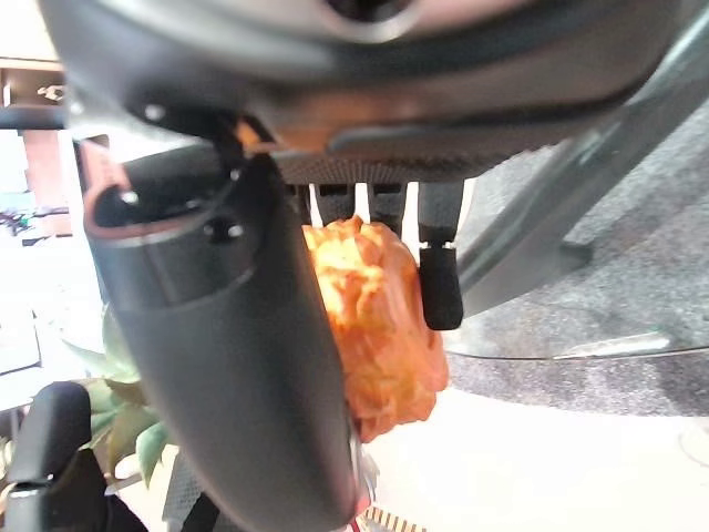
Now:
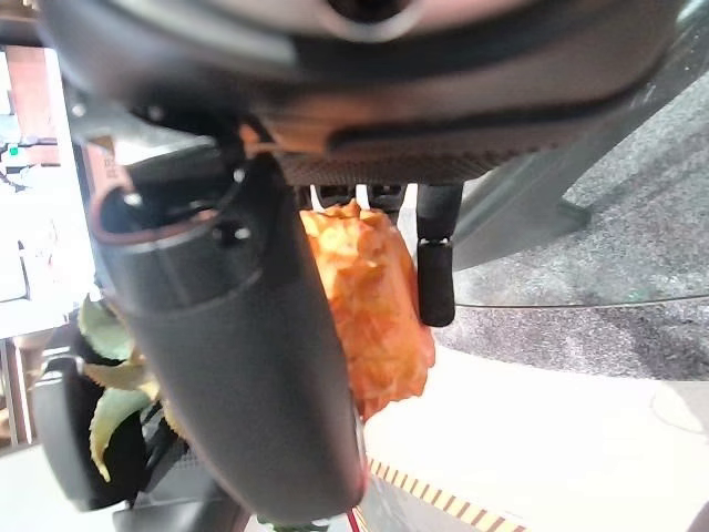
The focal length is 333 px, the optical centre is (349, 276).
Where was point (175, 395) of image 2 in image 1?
on the gripper
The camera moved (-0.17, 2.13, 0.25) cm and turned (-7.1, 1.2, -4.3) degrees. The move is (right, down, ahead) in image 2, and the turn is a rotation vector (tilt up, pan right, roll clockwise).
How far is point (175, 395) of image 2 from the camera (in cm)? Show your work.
Same point in image 1: it moves with the camera, so can't triangulate
Depth by eye ≈ 6.1 cm
